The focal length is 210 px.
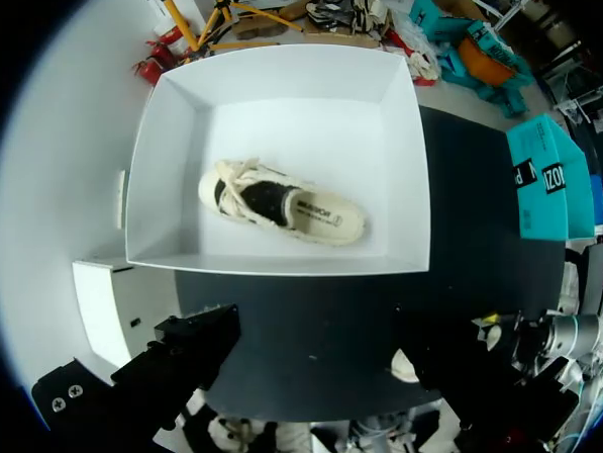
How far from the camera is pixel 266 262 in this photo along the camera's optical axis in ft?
0.911

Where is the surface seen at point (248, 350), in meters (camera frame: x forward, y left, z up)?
(0.343, 0.102, -0.229)

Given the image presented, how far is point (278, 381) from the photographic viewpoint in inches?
13.32

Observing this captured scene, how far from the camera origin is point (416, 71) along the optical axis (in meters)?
0.991

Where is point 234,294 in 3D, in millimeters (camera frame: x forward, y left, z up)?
(346, 117, -117)

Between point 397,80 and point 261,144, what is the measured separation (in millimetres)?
250

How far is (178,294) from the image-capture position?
351mm

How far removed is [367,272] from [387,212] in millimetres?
172

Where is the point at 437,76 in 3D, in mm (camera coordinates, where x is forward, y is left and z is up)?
(988, -927, 1076)

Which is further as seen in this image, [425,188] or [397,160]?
[397,160]

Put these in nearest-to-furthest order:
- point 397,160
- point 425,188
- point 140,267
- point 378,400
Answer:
point 425,188
point 397,160
point 378,400
point 140,267

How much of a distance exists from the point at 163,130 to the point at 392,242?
1.378 feet

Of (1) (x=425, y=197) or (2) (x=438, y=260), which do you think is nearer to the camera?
(1) (x=425, y=197)

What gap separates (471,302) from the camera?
12.69 inches

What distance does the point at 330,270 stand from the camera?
227mm

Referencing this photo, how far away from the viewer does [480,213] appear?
32.8cm

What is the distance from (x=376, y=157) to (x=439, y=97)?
1293 mm

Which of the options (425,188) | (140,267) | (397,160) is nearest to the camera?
(425,188)

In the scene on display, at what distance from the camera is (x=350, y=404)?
12.95 inches

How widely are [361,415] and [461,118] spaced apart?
2.335 ft

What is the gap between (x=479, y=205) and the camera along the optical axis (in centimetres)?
32.8

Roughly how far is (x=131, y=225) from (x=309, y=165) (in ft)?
0.966

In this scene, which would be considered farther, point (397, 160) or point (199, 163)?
point (199, 163)
